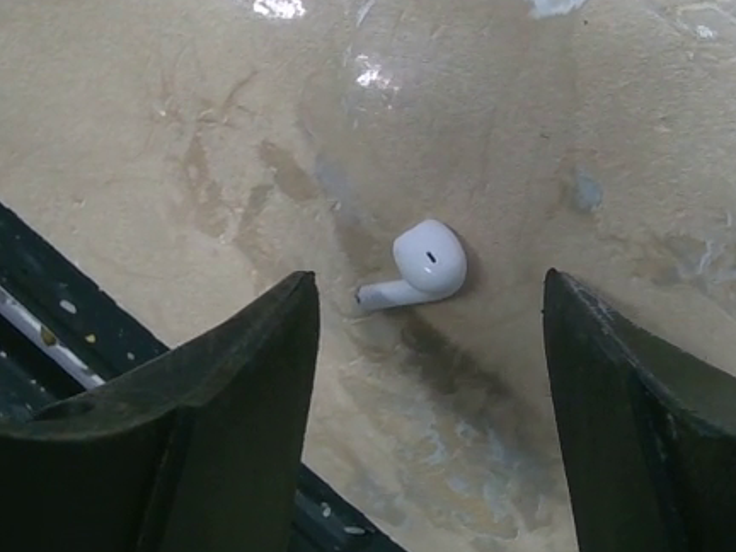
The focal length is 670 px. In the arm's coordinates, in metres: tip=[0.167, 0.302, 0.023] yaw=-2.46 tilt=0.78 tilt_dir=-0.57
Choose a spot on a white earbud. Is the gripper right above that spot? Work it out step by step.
White earbud: pixel (431, 263)
Where the gripper would land: (435, 282)
Gap right in the picture ≈ 0.000 m
Gap up in the picture ≈ 0.004 m
Picture right, in the arm's axes = (cos(yaw), sin(yaw)) = (cos(-2.46), sin(-2.46)) = (-0.777, -0.630)
Picture up, in the arm's axes = (-sin(yaw), cos(yaw)) = (0.630, -0.777)
Move = gap right × picture right + gap up × picture up = 0.000 × (-0.777, -0.630) + 0.004 × (0.630, -0.777) = (0.003, -0.003) m
Goal = tip + move = (0.167, 0.302) + (0.003, -0.003) = (0.170, 0.299) m
Distance to move = √(0.003² + (-0.003)²) = 0.004 m
Lined up (within 0.02 m)? 0.004 < 0.02, so yes
